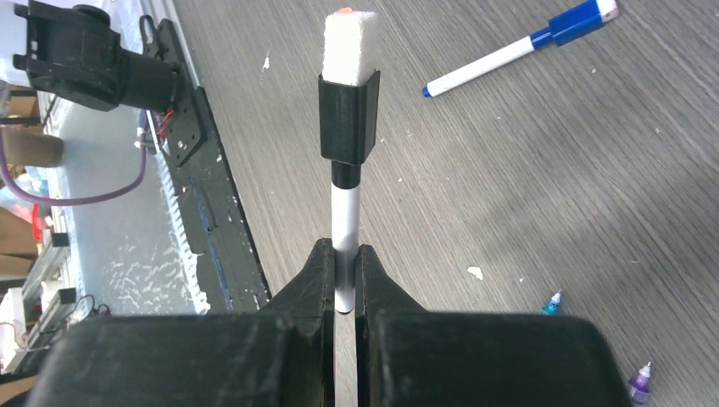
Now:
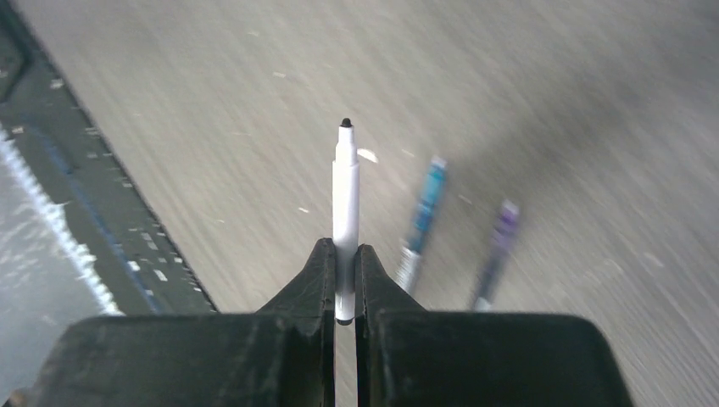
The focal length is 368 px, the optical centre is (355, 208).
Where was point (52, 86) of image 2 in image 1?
[217, 159]
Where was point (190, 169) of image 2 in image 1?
[304, 248]
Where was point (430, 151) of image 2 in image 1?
[546, 281]
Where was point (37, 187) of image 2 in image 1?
[183, 237]
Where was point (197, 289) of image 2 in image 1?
hidden
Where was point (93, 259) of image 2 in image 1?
[208, 307]
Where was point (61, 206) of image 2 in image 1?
[196, 256]
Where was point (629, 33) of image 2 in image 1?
out of view
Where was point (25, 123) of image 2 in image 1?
[189, 185]
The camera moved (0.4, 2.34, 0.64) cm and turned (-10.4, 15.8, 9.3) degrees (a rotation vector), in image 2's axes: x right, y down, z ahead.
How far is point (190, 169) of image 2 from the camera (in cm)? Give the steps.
In image 1: (304, 248)
Lens distortion: small
Corrected for the turn = (304, 248) rotated by (10.4, -15.8, -9.3) degrees = (197, 198)
Parallax in y = 198 - 169 = 29 px
Pixels from centre = 198 - 208 = -10 px
Depth = (focal length × move down - pixels from centre × move ahead) / parallax = (368 × 2.34 - (-10) × 0.64) / 29 = (861.12 - (-6.4)) / 29 = 867.52 / 29 = 29.9 cm
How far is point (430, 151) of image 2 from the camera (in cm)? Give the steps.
In image 1: (546, 281)
Lens distortion: small
Corrected for the turn = (546, 281) rotated by (10.4, -15.8, -9.3) degrees = (432, 189)
Parallax in y = 189 - 151 = 38 px
Pixels from centre = 189 - 208 = -19 px
Depth = (focal length × move down - pixels from centre × move ahead) / parallax = (368 × 2.34 - (-19) × 0.64) / 38 = (861.12 - (-12.16)) / 38 = 873.28 / 38 = 23.0 cm
